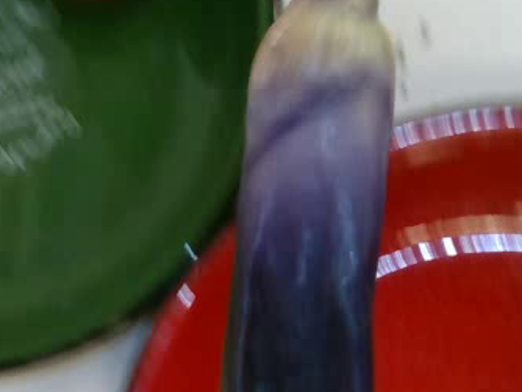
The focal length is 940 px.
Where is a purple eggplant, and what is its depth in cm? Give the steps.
Location: (299, 361)
Endpoints: (233, 291), (370, 295)
Size in the image = √((370 − 233)² + (295 − 291)²) = 137 px
Physical size ≈ 2.3 cm
Depth = focal length × physical size ÷ size in the image = 940 × 2.3 ÷ 137 = 15.8 cm
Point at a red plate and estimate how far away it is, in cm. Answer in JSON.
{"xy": [499, 327], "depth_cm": 31.5}
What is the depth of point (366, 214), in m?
0.157
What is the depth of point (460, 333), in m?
0.317
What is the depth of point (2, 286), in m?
0.352
